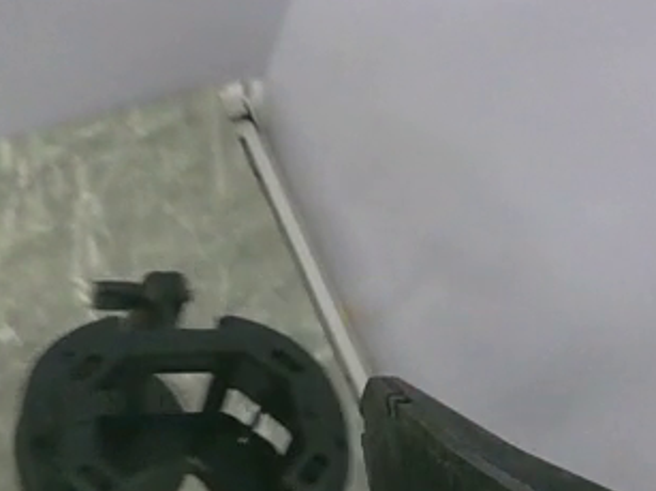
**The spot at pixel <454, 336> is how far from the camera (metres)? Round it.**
0.58 metres

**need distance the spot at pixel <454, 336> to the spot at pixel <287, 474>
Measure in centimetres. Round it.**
30 centimetres

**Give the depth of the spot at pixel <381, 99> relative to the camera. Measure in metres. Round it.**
0.58 metres

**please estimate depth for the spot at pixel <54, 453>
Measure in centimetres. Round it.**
27 centimetres

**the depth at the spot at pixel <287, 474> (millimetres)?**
296 millimetres

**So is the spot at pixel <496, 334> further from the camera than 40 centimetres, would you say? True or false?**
True

